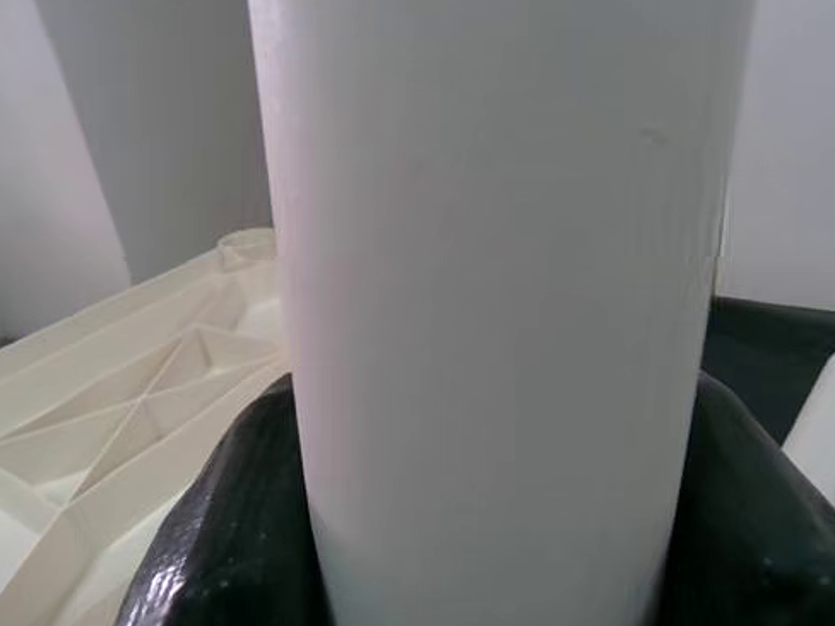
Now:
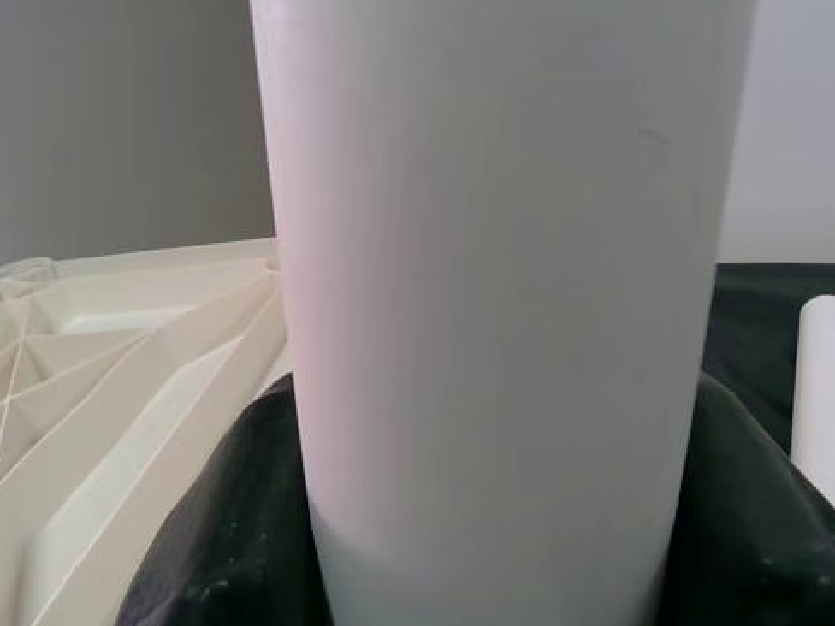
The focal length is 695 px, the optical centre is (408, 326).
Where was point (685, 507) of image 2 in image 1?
on the gripper
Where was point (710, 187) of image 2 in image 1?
moved
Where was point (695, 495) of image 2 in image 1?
on the gripper
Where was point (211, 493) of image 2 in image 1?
on the gripper
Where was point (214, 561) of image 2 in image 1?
on the gripper
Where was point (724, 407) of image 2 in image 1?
on the gripper
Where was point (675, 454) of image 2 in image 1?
on the gripper
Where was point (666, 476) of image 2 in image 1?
on the gripper
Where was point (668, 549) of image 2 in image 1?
on the gripper
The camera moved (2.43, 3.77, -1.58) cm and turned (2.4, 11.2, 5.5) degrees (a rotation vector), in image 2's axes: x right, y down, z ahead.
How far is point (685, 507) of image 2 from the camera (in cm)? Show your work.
Same point in image 1: it moves with the camera, so can't triangulate
Depth by eye ≈ 6.2 cm
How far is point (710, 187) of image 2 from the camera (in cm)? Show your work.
Same point in image 1: it moved, so can't triangulate
Depth by eye ≈ 5.6 cm
